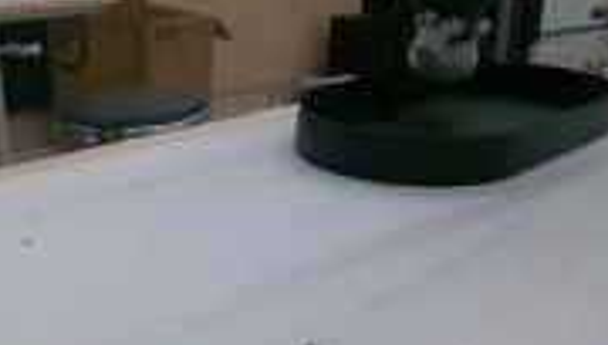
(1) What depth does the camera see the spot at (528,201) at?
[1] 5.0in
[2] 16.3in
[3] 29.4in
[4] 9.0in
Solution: [2] 16.3in
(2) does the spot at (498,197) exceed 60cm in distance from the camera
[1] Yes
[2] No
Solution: [2] No
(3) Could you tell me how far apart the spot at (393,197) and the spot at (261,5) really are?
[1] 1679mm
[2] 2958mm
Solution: [2] 2958mm
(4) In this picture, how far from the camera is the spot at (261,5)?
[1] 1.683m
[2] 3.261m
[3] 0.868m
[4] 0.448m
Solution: [2] 3.261m
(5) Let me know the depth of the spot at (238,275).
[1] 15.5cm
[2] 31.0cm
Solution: [2] 31.0cm
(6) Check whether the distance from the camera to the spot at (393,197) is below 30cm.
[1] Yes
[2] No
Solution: [2] No
